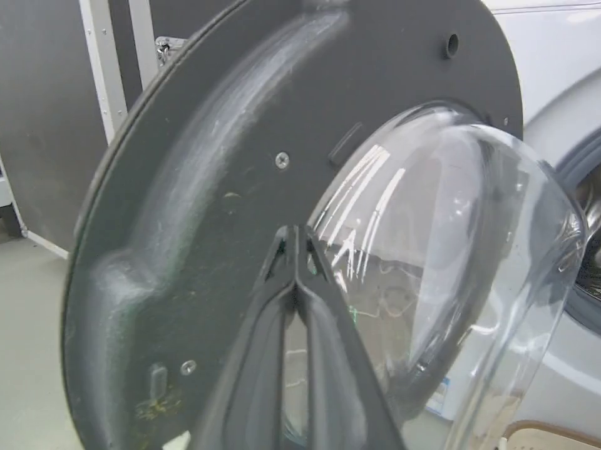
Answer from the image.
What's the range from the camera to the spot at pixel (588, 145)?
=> 35.5 cm.
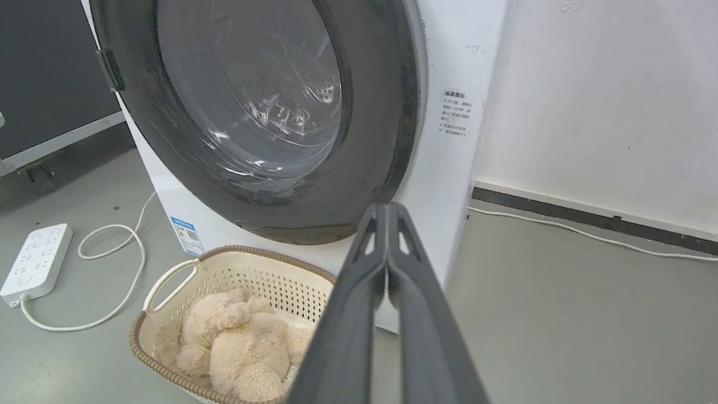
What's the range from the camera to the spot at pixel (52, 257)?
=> 79.6 cm.
